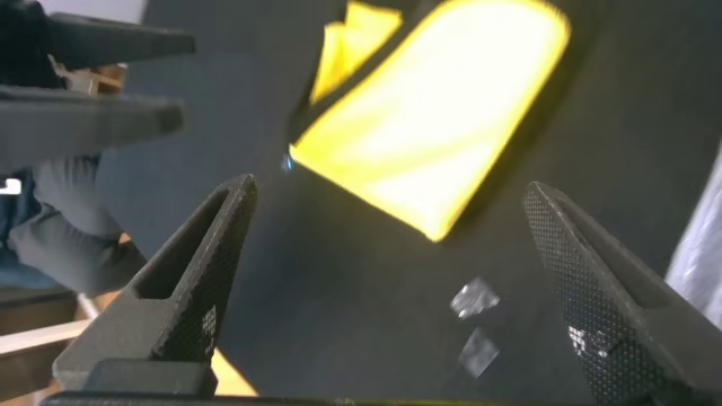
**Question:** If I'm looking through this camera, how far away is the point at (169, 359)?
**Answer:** Around 7.1 centimeters.

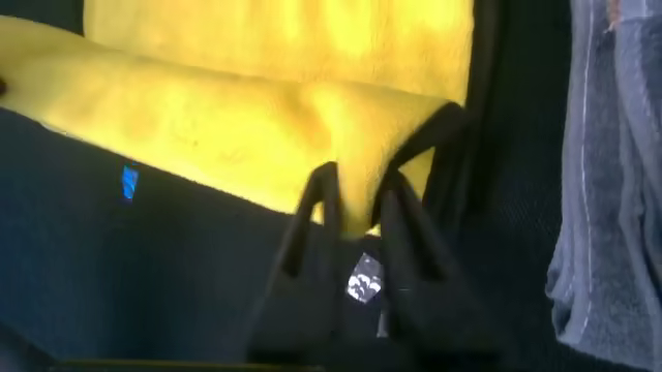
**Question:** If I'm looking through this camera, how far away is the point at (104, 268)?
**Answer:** Around 29.8 centimeters.

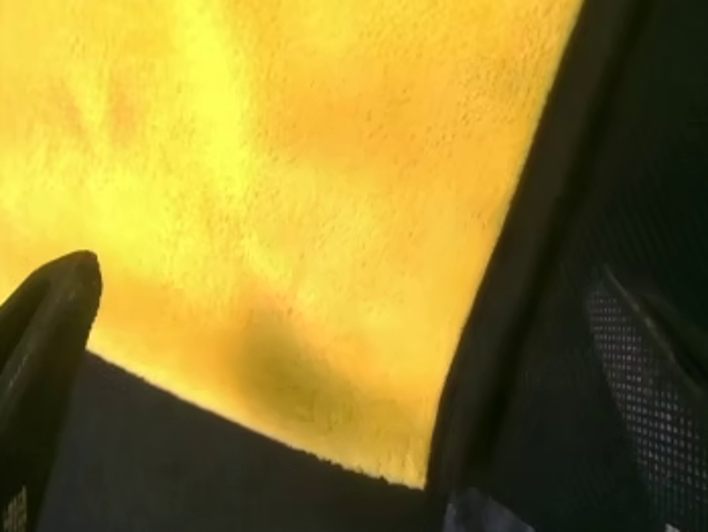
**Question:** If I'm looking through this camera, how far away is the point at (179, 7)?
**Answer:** Around 14.9 centimeters.

